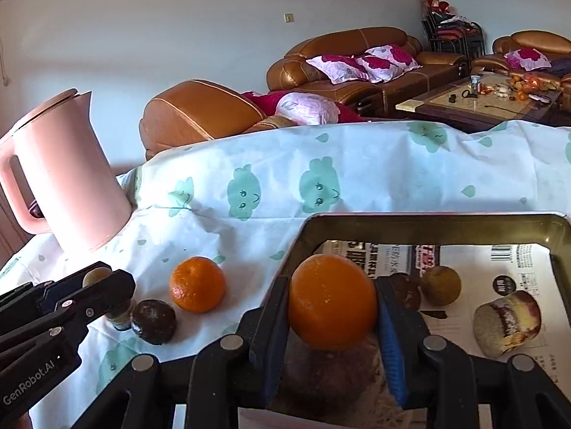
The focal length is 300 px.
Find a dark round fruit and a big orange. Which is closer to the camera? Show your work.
Dark round fruit: pixel (153, 320), depth ≈ 19.1 cm
Big orange: pixel (332, 304), depth ≈ 9.8 cm
Compare the depths: 9.8 < 19.1
Closer: big orange
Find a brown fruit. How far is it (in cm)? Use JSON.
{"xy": [442, 284], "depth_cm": 17.8}
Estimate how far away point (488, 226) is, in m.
0.20
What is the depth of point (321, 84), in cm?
222.4
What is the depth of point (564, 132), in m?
0.24
